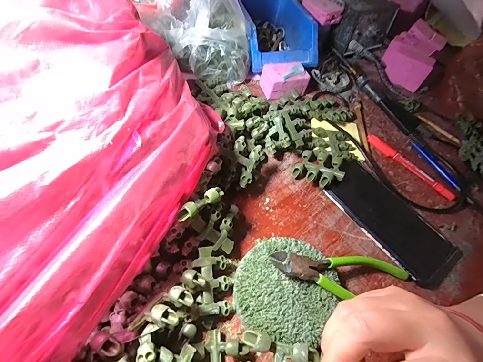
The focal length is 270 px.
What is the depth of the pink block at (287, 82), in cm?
44.6
